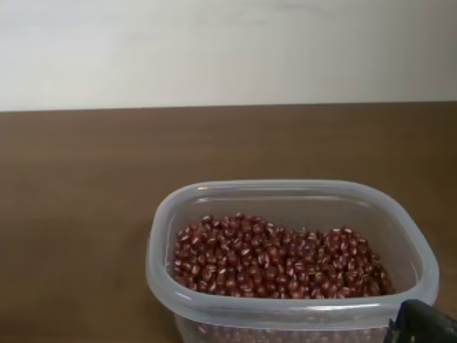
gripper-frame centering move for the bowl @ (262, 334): 43 millimeters to the right, 115 millimeters down
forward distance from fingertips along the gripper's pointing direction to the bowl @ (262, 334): 107 millimeters
